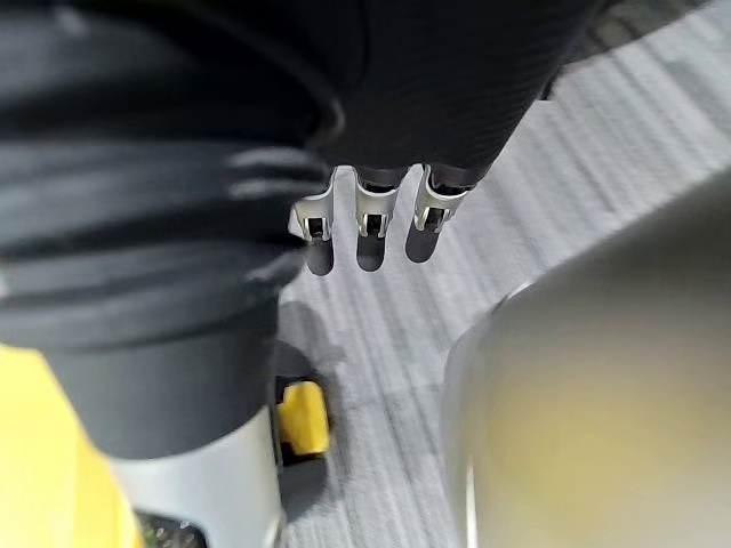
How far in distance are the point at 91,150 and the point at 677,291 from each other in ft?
0.436

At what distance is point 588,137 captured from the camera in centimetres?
58.4

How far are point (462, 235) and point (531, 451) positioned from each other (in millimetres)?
558

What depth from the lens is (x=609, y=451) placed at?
97mm

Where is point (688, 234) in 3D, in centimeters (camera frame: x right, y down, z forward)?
(9.5, -1.5, 9.6)

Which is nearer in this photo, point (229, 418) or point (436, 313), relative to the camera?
point (229, 418)

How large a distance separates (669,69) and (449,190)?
73.1 centimetres

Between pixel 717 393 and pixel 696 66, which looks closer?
pixel 717 393

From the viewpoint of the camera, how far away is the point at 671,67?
55.4 cm

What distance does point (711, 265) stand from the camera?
89 mm

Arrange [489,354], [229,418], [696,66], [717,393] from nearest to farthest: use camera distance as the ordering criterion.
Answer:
[229,418] < [717,393] < [489,354] < [696,66]

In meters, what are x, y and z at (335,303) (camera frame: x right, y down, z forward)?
(-0.040, 0.032, 0.716)

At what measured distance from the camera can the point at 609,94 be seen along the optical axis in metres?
0.586

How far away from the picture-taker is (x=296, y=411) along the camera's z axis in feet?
1.954

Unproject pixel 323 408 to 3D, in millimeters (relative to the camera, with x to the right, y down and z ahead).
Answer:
(-55, 218, 621)

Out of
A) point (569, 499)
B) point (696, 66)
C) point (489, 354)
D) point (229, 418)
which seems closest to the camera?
point (229, 418)

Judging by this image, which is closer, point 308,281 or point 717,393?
point 717,393

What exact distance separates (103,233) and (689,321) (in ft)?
0.429

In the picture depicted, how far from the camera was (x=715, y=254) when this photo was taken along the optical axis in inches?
3.51

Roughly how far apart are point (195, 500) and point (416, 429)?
578 mm

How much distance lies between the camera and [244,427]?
6.4cm

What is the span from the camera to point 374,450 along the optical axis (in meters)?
0.607

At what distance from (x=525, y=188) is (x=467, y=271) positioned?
6.99 inches
